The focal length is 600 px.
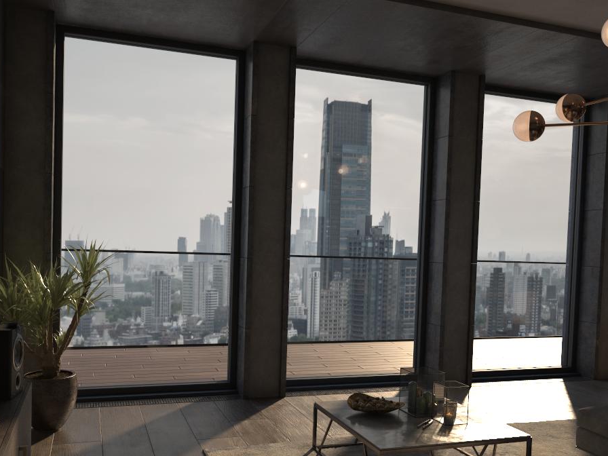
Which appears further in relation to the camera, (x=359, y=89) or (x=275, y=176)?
(x=359, y=89)

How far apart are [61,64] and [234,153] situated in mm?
1536

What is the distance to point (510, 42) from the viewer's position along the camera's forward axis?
4.96 metres

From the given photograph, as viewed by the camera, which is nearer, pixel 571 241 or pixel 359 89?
pixel 359 89

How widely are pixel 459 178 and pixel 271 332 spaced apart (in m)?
2.33

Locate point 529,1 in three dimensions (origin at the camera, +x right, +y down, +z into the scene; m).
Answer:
(1.55, -1.56, 4.28)

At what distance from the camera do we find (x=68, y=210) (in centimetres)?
485

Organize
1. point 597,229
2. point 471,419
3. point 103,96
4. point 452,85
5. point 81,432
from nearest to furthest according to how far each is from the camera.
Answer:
point 471,419 < point 81,432 < point 103,96 < point 452,85 < point 597,229

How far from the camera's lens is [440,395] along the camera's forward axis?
11.2 feet

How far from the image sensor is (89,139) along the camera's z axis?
492 cm

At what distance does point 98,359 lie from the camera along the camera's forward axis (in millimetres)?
4893

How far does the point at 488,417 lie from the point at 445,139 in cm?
297

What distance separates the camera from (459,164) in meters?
5.79

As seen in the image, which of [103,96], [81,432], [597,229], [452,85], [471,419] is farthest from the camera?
[597,229]

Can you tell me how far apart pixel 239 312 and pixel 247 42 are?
229 centimetres

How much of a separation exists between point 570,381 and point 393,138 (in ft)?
10.3

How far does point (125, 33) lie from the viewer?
5013mm

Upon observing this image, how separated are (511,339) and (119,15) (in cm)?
484

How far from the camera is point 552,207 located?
650 cm

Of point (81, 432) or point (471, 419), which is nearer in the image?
point (471, 419)

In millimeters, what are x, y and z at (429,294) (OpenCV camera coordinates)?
(1236, 658, 5866)

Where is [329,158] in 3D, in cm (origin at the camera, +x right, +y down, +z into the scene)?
(24, -64, 563)

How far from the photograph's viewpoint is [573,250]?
6592mm
